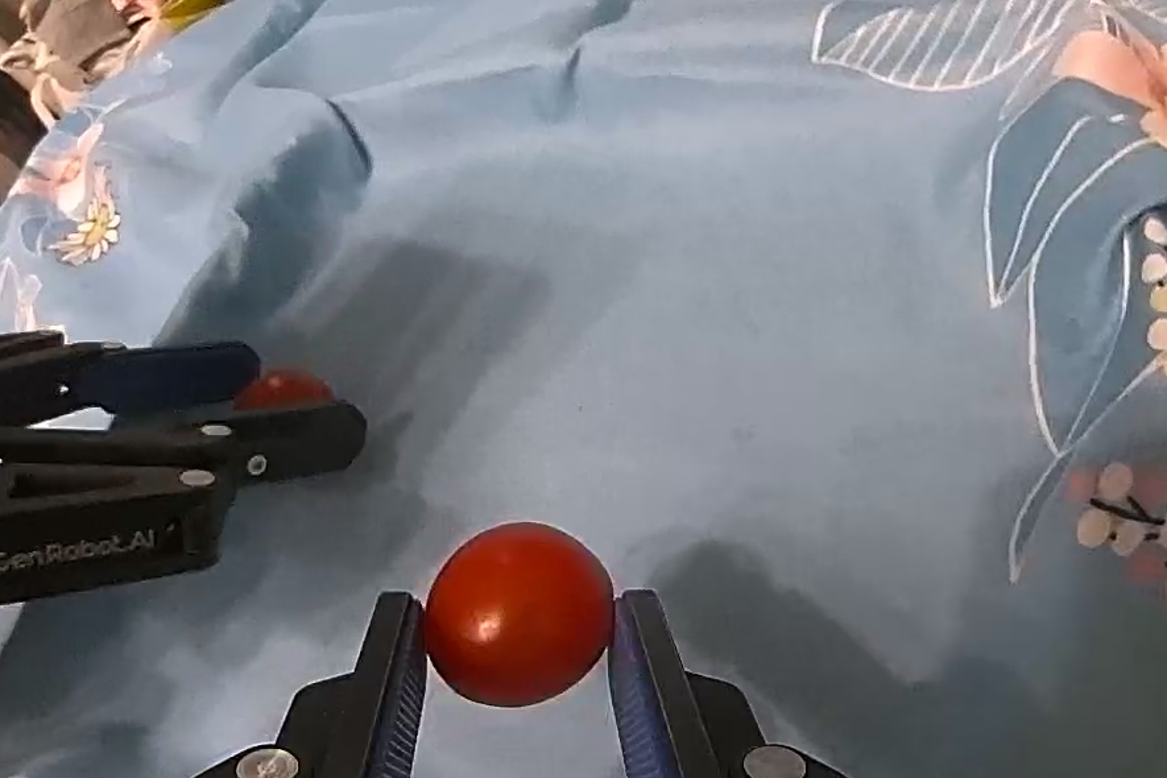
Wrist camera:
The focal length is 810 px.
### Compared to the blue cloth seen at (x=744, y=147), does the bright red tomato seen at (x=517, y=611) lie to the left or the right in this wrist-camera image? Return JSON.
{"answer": "left"}

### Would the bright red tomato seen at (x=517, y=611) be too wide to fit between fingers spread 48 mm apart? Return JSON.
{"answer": false}

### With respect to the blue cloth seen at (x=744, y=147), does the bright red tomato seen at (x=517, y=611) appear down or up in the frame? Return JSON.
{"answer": "down"}

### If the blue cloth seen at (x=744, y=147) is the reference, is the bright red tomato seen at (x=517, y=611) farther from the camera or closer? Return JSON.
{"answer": "closer"}

